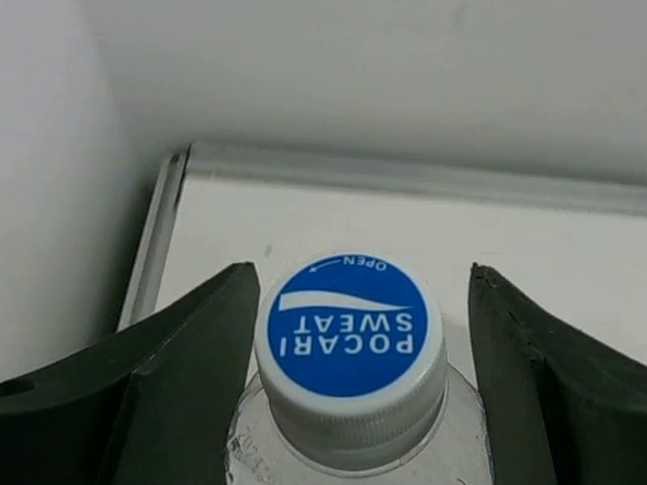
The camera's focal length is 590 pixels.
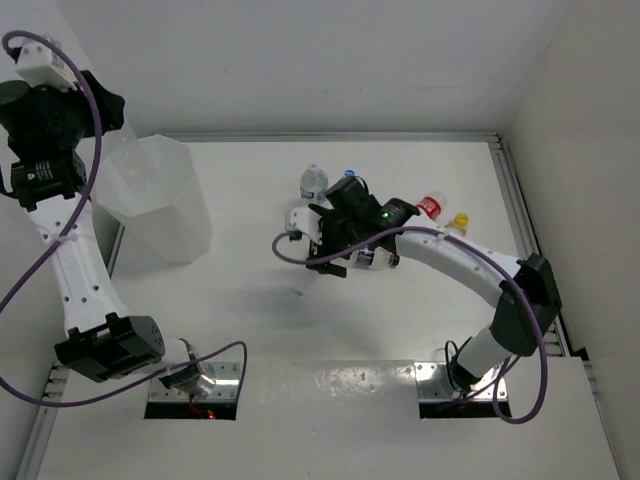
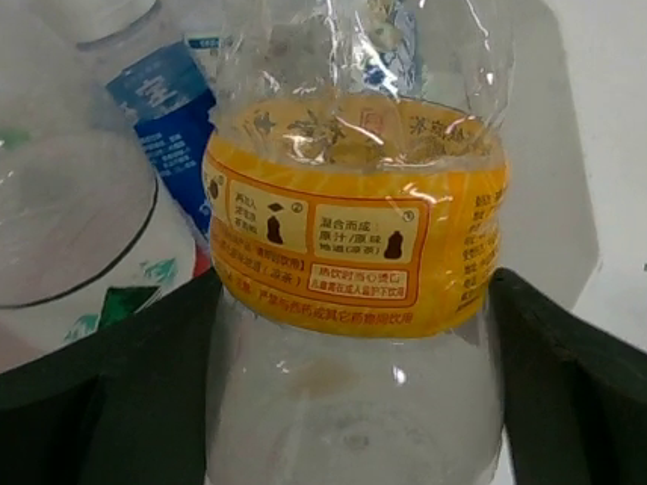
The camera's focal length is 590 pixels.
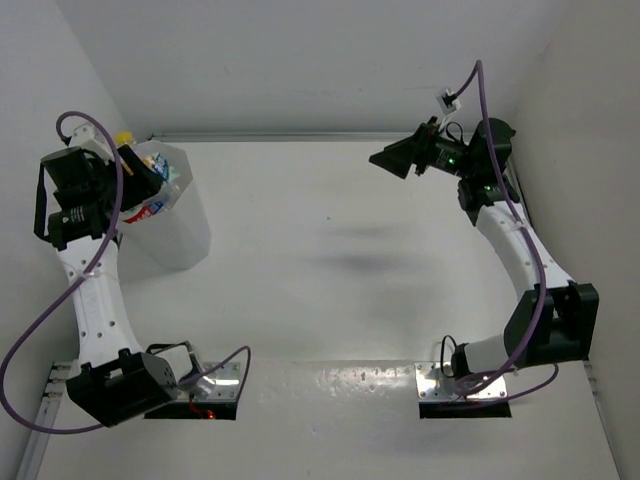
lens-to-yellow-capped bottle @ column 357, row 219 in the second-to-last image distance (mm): 106
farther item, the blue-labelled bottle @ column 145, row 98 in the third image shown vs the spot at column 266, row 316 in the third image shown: blue-labelled bottle @ column 145, row 98 in the third image shown
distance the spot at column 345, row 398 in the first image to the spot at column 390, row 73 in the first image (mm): 583
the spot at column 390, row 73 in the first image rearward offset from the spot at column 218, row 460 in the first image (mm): 525
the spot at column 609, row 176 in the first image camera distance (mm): 756
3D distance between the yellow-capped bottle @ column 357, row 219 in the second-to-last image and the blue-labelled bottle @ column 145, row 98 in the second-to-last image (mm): 126
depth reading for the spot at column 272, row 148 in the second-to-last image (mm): 112
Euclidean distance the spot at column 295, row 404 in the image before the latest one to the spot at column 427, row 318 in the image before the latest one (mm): 36
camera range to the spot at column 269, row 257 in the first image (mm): 659
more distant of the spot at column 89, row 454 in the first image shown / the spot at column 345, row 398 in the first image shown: spot at column 345, row 398 in the first image shown
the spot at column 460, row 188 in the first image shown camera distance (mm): 729
